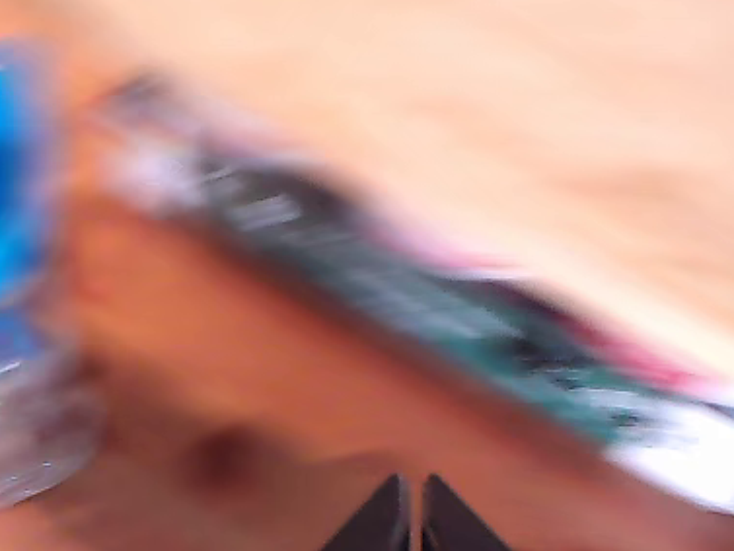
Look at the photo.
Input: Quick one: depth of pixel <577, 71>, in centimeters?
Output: about 28.2 centimeters
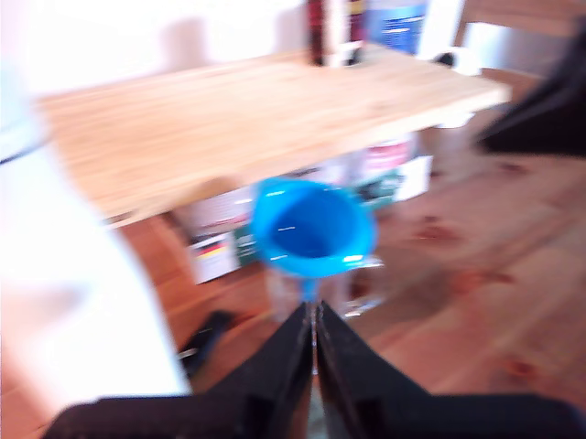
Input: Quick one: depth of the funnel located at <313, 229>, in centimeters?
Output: about 30.1 centimeters
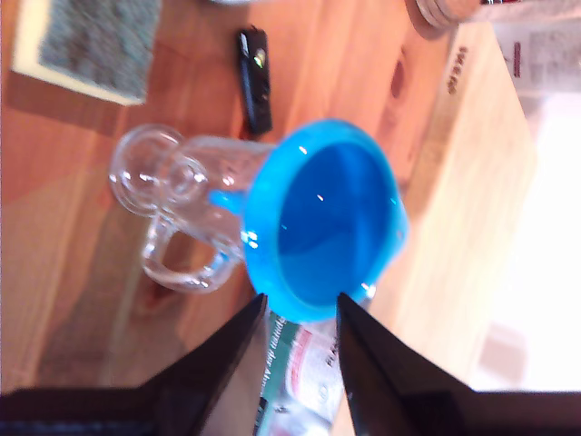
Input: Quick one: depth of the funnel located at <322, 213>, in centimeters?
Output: about 19.5 centimeters
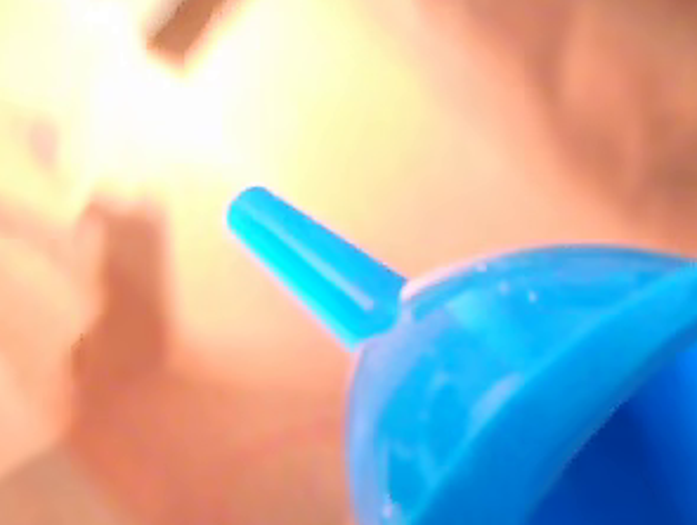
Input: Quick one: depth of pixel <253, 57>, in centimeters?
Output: about 31.5 centimeters
